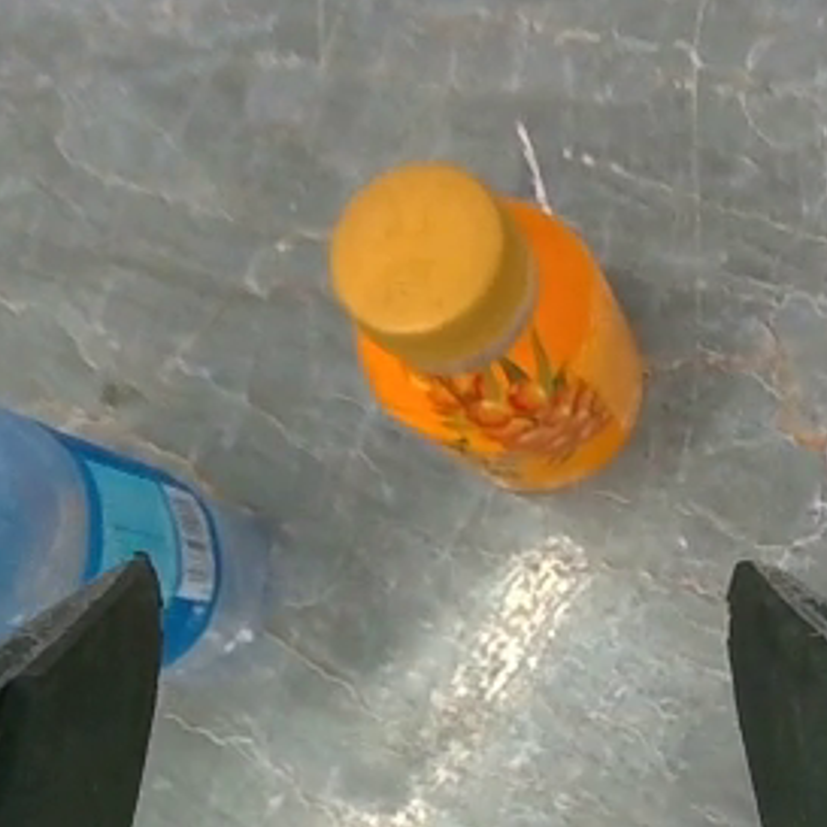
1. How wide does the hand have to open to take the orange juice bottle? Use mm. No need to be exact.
approx. 59 millimeters
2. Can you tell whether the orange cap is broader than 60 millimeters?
no
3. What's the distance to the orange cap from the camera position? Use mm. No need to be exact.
approx. 243 millimeters
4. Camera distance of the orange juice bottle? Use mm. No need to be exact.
approx. 258 millimeters
